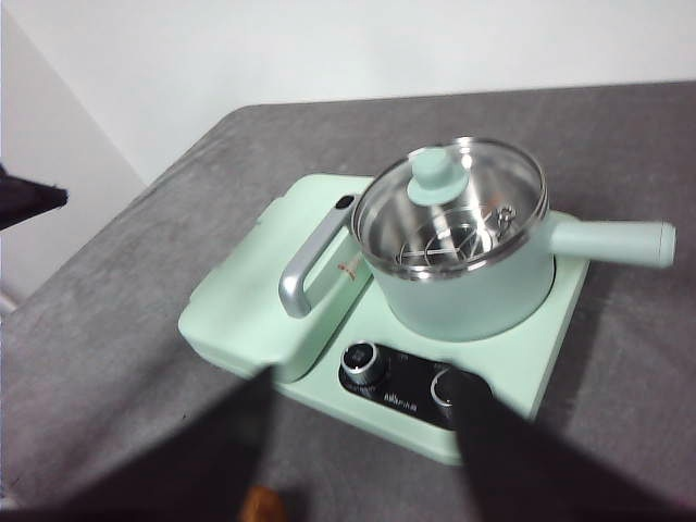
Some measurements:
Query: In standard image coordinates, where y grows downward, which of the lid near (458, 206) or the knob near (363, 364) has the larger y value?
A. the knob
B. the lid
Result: A
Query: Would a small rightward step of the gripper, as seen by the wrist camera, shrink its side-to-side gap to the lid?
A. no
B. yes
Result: B
